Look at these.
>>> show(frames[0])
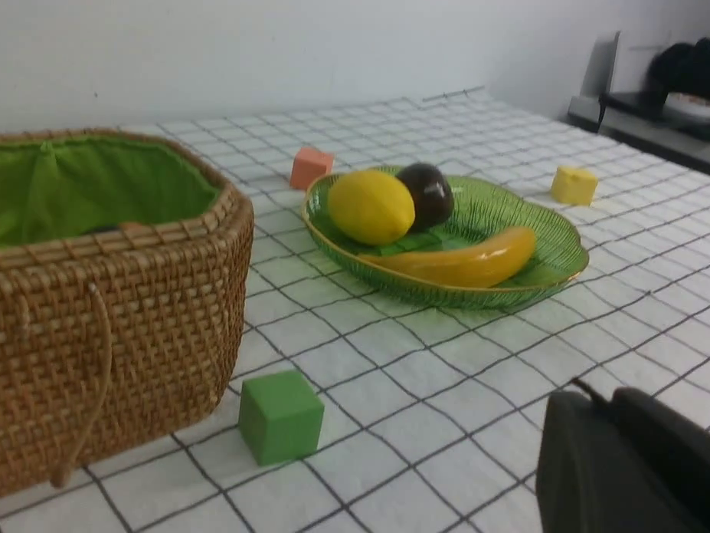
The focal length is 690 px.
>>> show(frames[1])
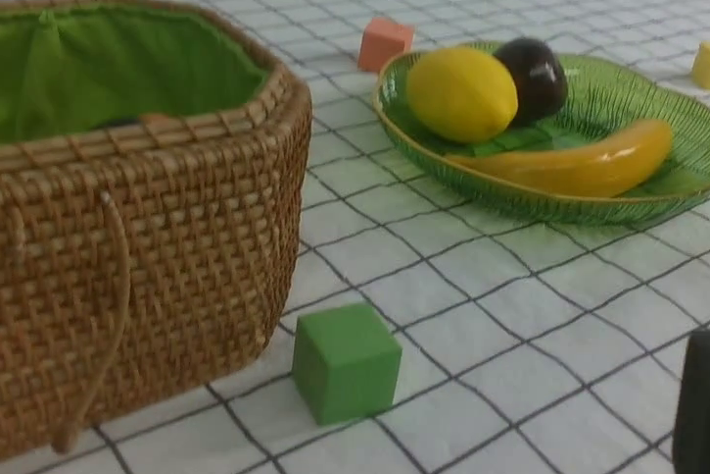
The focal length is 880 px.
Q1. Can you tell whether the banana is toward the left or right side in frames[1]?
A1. right

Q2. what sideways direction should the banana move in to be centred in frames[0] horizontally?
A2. left

